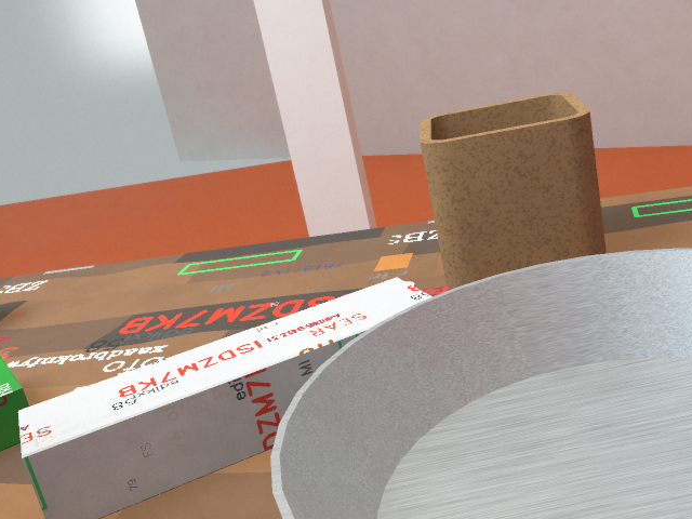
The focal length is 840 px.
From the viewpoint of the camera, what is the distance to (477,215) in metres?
0.48

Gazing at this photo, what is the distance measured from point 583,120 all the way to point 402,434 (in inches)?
8.56

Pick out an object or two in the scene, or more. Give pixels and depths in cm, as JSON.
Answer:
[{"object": "bin", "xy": [513, 185], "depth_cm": 46.8}, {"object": "box", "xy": [187, 409], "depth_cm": 34.9}]

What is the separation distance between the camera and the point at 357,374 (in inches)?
13.28

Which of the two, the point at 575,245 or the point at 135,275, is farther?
the point at 135,275

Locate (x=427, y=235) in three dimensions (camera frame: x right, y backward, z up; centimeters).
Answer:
(5.9, -60.7, 1.8)

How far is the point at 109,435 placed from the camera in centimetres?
33.9

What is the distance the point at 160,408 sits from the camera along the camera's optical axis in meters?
0.34

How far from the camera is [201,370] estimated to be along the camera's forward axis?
0.37 metres

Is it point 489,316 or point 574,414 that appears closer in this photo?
point 574,414

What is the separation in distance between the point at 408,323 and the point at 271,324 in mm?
73

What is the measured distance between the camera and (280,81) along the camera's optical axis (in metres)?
1.71

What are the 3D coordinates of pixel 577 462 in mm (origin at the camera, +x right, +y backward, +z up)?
(85, -303, -74)

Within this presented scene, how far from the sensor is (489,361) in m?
0.37

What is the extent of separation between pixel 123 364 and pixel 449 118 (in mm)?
255

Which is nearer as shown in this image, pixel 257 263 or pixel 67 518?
pixel 67 518

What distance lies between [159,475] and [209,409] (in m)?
0.03

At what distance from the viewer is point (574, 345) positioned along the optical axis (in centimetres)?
37.2
